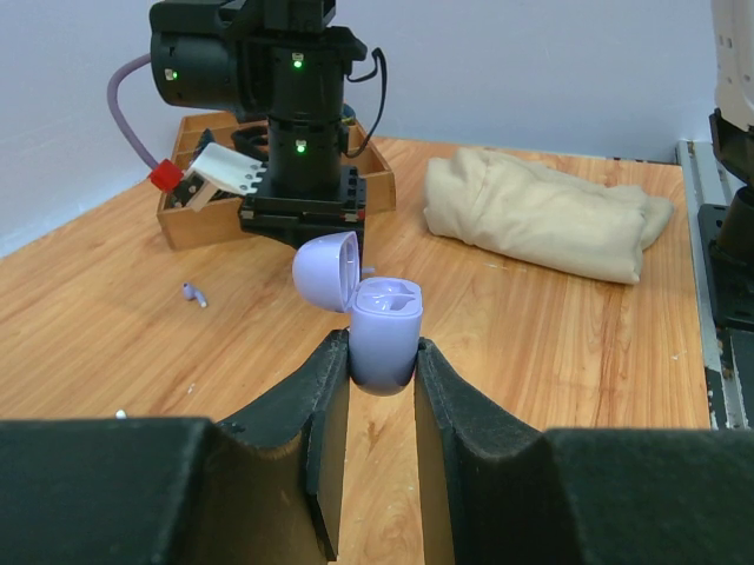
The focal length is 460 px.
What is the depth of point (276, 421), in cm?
7.7
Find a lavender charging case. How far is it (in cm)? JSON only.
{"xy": [383, 306], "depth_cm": 12.8}
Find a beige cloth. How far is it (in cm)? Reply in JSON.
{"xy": [511, 206], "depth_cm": 46.2}
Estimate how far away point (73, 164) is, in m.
0.611
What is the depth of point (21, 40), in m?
0.530
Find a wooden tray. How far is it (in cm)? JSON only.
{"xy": [186, 228], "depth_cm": 49.9}
